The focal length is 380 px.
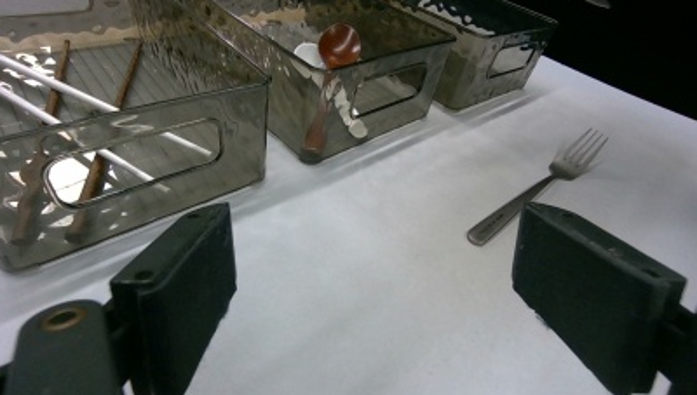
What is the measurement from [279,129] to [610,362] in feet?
0.841

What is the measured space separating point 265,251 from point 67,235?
10.1 cm

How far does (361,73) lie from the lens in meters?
0.254

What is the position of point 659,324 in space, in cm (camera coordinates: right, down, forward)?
(5.3, 2.2, 6.4)

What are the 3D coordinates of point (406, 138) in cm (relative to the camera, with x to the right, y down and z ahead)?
(5.1, -5.2, 33.4)

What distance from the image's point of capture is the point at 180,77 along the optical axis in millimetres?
326

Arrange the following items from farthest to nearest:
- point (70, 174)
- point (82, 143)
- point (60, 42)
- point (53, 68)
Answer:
point (60, 42)
point (53, 68)
point (70, 174)
point (82, 143)

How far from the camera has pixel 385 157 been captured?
1.010 ft

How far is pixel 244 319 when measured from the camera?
0.188 metres

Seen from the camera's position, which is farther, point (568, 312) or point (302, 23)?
point (302, 23)

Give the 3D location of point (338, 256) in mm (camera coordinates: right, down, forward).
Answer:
(-6, 36, 227)

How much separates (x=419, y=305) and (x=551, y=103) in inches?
13.50

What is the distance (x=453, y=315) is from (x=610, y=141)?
0.310 metres

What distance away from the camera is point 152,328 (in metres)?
0.061

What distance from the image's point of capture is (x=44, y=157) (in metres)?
0.158

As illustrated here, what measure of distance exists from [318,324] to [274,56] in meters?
0.176

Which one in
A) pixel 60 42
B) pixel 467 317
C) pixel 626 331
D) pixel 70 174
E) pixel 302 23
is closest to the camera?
pixel 626 331

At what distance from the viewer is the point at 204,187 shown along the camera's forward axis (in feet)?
0.754

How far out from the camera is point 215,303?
0.268 ft

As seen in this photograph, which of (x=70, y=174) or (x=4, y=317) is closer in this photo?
(x=4, y=317)

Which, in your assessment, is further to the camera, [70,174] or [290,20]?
[290,20]

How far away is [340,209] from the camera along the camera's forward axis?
256mm

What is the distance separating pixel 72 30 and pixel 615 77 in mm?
716
